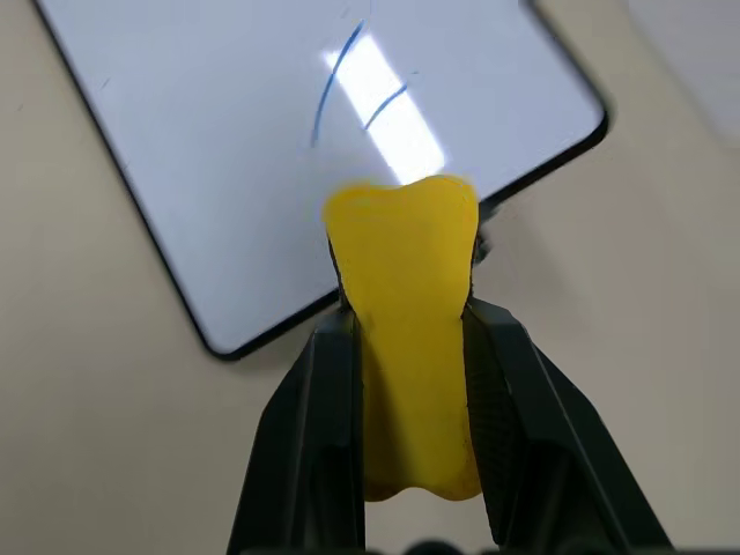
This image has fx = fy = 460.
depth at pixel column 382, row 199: 9.8 centimetres
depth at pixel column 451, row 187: 10.0 centimetres
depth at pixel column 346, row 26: 21.1 centimetres
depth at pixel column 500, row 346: 7.4 centimetres
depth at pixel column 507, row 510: 6.8 centimetres
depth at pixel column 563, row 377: 6.9 centimetres
